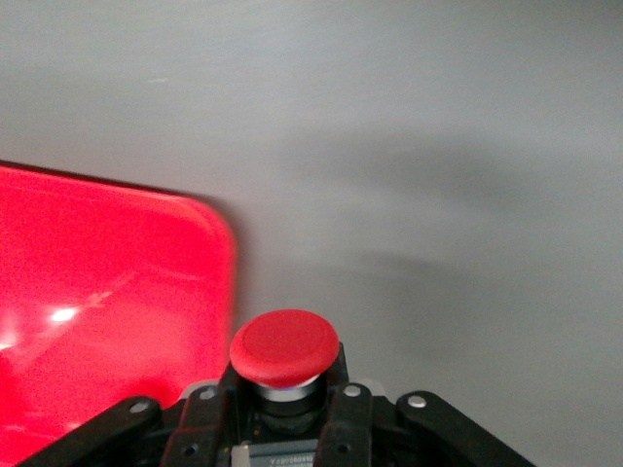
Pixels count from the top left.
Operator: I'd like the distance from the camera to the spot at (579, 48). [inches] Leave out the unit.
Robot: 8.4
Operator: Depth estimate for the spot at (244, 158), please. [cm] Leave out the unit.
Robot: 25.9
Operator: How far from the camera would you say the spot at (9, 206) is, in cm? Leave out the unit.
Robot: 29.3
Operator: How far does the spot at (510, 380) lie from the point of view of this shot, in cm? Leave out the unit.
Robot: 30.9
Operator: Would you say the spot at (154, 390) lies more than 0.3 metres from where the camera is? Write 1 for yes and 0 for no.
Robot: 1
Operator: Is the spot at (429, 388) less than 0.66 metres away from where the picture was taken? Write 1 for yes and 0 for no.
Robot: 1
